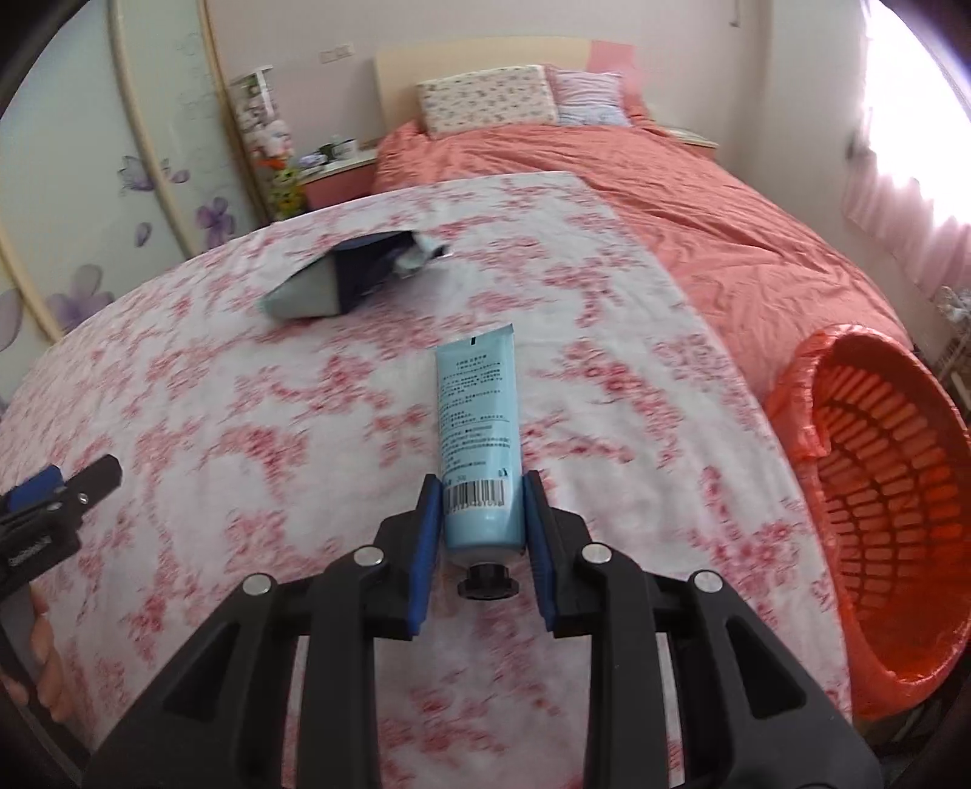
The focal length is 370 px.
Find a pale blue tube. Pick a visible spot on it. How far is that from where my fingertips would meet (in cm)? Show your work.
Where the fingertips would meet: pixel (486, 499), depth ≈ 12.9 cm
Pale blue tube: pixel (479, 437), depth ≈ 12.3 cm
Forward = object depth − fingertip depth = 12.3 − 12.9 = -0.6 cm
Right of the fingertips ≈ -0.2 cm
Down from the fingertips ≈ -2.3 cm
Distance = √(forward² + right² + down²) = √((-0.6)² + (-0.2)² + (-2.3)²) = 2.4 cm
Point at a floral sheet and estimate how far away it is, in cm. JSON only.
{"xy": [303, 425], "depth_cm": 15.7}
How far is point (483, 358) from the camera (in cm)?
15.1
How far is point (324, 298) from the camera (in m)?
0.197
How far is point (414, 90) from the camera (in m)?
1.437
